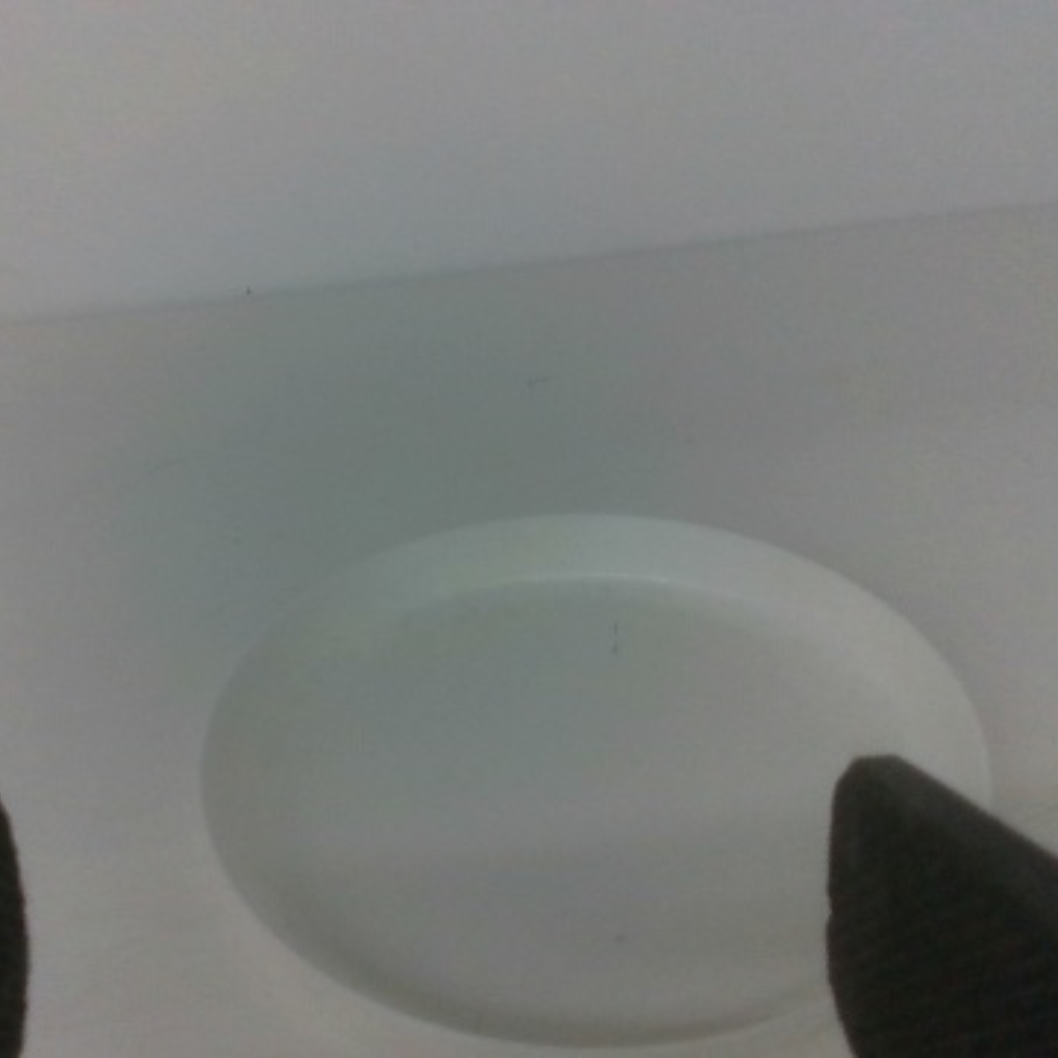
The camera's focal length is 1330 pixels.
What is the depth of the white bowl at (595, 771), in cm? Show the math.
Real span ≈ 18.6 cm
Edges: (204, 781), (988, 781)
Apparent span = 988 − 204 = 784 px
Depth = focal length × real span ÷ apparent span = 1330 × 18.6 ÷ 784 = 31.6 cm
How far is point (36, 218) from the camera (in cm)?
59.5
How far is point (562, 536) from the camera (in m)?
0.407
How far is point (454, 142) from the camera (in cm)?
58.5
